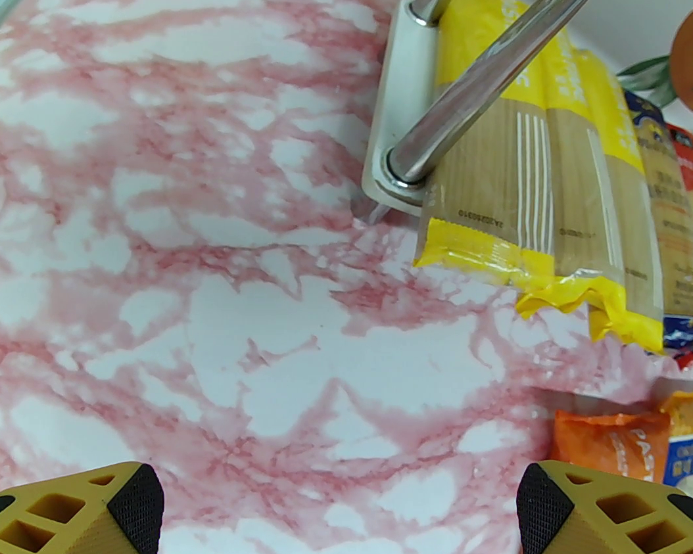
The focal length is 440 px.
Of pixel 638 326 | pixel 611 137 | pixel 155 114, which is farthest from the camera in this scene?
pixel 611 137

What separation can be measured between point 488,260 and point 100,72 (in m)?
0.306

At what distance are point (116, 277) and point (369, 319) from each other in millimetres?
166

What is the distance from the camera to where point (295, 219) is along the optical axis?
29.5cm

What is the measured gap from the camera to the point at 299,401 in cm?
26.5

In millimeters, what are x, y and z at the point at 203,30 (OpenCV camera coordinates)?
(-118, -206, 313)

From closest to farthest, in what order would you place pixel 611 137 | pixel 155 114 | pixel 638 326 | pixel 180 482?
pixel 180 482 < pixel 638 326 < pixel 155 114 < pixel 611 137

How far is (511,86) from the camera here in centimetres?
26.2

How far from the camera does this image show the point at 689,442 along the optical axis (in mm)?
335

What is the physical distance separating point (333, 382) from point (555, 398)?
0.194 m

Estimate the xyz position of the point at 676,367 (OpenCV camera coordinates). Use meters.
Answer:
(0.400, 0.109, 0.410)

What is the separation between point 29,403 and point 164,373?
93 millimetres

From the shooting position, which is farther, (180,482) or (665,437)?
(665,437)

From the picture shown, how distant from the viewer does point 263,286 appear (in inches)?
10.88

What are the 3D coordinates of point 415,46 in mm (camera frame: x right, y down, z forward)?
(51, -169, 290)

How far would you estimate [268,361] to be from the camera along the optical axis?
26.5 cm

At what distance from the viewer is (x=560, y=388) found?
33.6cm

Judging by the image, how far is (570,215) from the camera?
25.0cm

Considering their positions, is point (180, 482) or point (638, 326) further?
point (638, 326)

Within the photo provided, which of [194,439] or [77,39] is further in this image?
[77,39]

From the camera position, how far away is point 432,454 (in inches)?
11.16

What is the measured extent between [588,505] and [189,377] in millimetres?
228

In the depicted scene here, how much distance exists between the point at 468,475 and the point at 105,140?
350mm
